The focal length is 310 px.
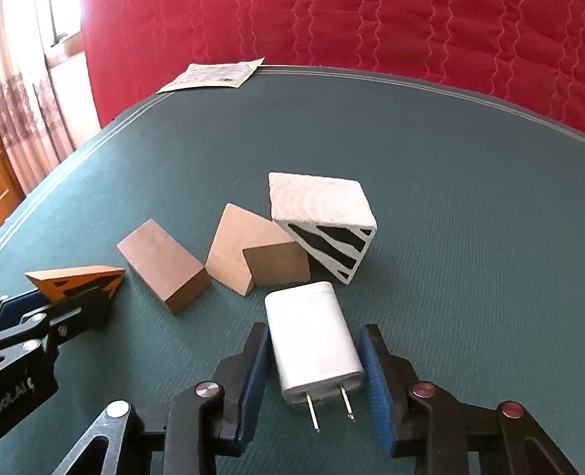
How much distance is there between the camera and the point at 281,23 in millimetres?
390

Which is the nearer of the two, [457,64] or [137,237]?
[137,237]

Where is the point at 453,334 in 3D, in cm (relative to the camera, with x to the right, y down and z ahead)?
(7.4, 4.4, 12.2)

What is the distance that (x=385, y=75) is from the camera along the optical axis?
37.2 centimetres

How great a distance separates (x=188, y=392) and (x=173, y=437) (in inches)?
0.69

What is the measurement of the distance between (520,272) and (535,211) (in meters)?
0.070

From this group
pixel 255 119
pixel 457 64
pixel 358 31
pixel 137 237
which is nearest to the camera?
pixel 137 237

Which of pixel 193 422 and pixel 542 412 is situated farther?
pixel 542 412

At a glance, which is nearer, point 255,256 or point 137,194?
point 255,256

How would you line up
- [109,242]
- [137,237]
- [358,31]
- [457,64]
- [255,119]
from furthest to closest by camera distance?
[358,31] → [457,64] → [255,119] → [109,242] → [137,237]

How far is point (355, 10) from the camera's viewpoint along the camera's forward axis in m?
0.340

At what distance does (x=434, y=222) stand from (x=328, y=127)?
5.41 inches

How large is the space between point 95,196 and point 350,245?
8.82 inches

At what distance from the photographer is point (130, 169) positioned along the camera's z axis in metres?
0.247

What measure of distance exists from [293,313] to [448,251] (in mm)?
98

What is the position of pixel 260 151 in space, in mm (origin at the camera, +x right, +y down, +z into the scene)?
(-26, -69, 240)

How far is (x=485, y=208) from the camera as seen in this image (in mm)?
178

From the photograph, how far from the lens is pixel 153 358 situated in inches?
5.00

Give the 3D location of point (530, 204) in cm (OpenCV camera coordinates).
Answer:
(17.7, -2.8, 17.8)

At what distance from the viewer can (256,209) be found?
0.191 metres

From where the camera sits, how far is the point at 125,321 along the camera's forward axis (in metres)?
0.142

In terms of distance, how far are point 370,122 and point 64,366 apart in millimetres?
301

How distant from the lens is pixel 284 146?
0.796ft
